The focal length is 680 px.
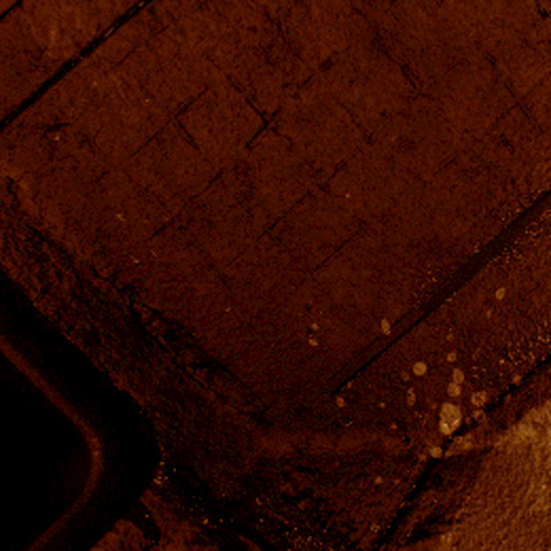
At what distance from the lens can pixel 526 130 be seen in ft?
3.46

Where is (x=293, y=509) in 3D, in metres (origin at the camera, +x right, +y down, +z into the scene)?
(0.03, 0.37, 1.06)

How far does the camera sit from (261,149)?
43.3 inches

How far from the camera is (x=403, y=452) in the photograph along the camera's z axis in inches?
44.1

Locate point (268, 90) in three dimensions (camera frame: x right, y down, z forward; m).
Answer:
(0.00, -0.29, 1.09)

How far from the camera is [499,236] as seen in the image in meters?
1.08

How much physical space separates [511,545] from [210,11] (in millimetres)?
940

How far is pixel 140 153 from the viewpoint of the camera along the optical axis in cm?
112

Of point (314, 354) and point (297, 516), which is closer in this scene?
point (297, 516)

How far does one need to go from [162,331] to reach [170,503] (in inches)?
10.6

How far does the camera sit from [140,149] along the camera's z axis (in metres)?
1.12

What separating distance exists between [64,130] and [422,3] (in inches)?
23.2

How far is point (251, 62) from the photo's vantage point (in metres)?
1.08

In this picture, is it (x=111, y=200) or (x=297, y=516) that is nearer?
(x=297, y=516)

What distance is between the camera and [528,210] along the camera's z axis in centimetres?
107

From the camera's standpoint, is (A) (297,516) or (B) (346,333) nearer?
(A) (297,516)

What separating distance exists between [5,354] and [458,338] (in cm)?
73

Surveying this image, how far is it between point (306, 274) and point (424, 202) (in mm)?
227

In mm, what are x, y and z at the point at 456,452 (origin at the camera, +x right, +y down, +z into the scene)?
(310, 300, 1111)

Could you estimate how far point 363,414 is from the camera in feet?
3.74

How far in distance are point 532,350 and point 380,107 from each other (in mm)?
481
